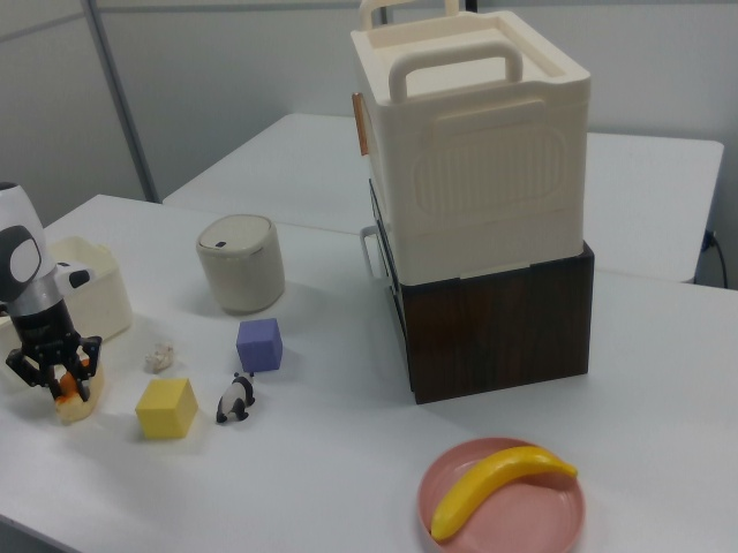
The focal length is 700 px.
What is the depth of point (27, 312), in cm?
97.0
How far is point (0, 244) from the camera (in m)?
0.858
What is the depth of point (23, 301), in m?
0.961
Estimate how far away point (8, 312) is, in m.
0.973
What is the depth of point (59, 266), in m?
1.014
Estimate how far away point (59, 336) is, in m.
1.013
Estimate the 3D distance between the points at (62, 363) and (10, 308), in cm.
12.3
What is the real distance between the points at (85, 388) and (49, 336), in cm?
12.1
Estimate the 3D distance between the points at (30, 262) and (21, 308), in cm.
9.9
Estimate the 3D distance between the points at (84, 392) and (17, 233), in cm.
30.2
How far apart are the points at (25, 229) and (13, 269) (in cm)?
7.7
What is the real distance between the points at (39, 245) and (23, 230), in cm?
5.1
